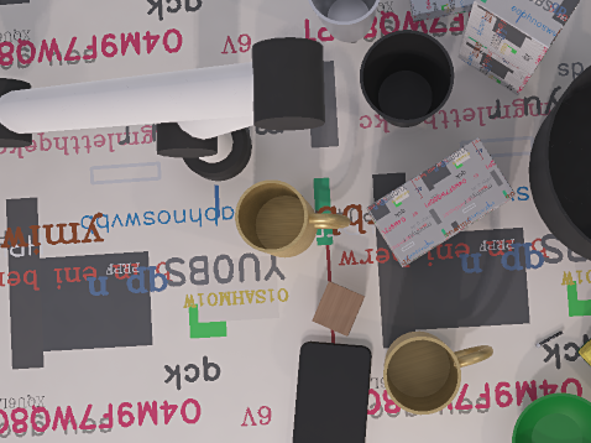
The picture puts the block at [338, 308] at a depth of 891 millimetres.
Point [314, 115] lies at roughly 655 millimetres from the camera.
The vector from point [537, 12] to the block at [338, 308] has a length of 336 millimetres.
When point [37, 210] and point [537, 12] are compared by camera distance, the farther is point [37, 210].
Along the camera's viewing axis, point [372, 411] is 912 millimetres out.
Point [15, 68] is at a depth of 981 millimetres.
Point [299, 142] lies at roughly 942 millimetres from the camera.
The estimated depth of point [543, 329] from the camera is 901 millimetres.
